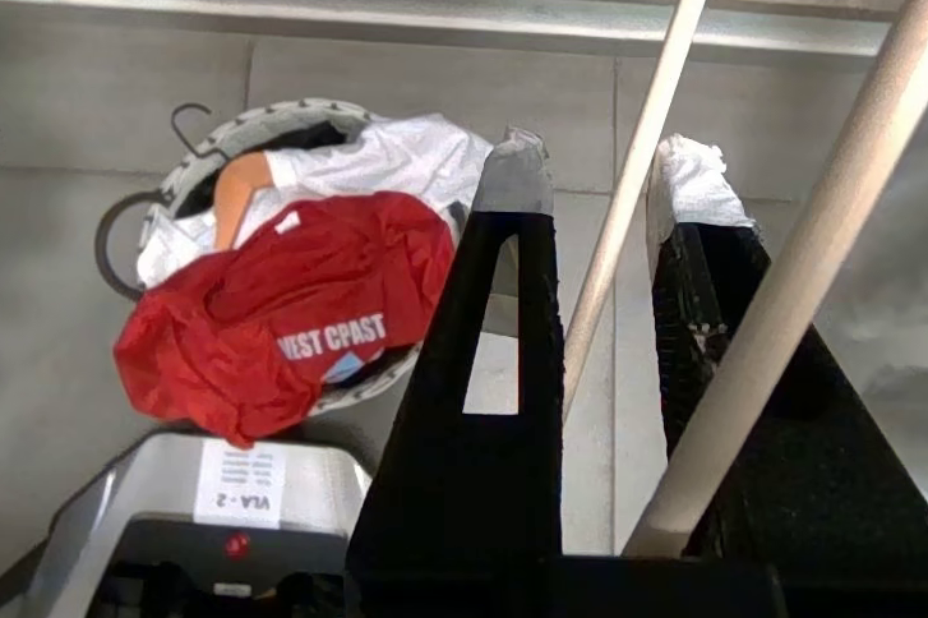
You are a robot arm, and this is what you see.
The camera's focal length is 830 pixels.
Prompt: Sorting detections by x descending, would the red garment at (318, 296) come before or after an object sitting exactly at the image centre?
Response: after

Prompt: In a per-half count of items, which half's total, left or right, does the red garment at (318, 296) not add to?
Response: right

